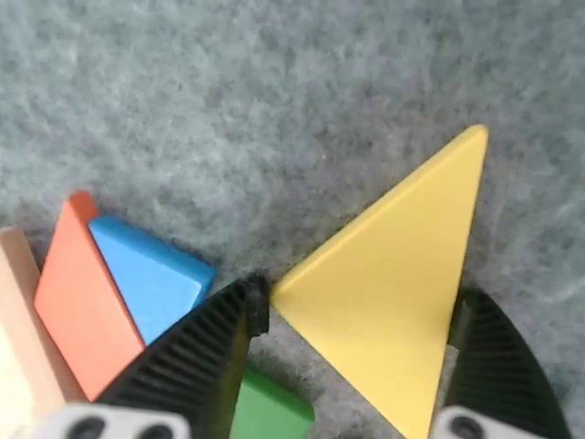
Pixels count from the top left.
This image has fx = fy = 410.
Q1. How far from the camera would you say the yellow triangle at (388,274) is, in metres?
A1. 0.106 m.

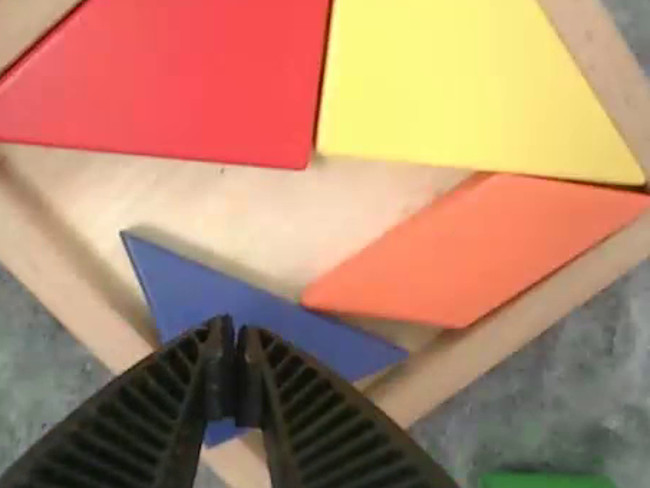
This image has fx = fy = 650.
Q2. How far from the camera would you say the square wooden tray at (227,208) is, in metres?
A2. 0.137 m.

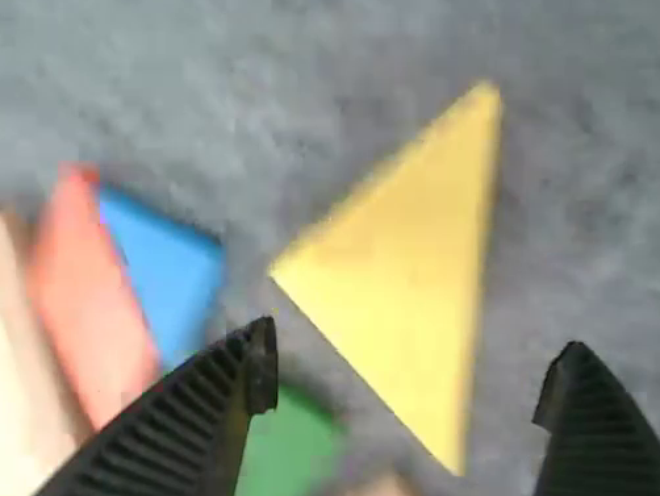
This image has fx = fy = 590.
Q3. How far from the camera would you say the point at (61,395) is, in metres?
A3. 0.155 m.

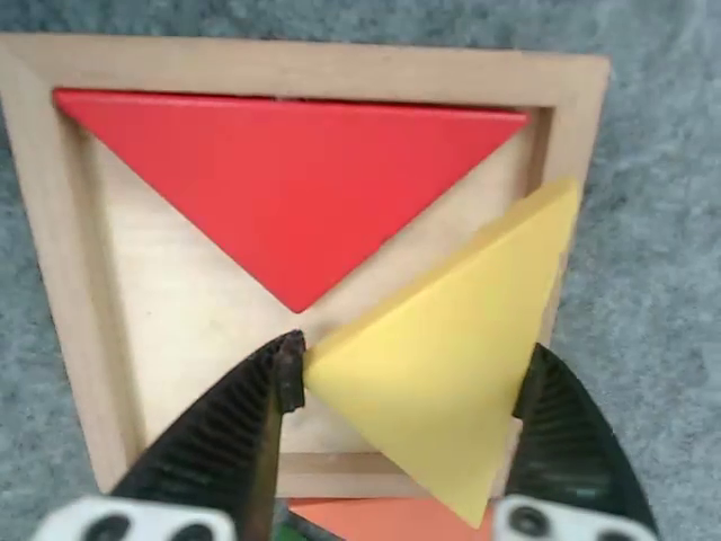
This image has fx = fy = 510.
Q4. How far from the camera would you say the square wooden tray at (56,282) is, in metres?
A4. 0.118 m.

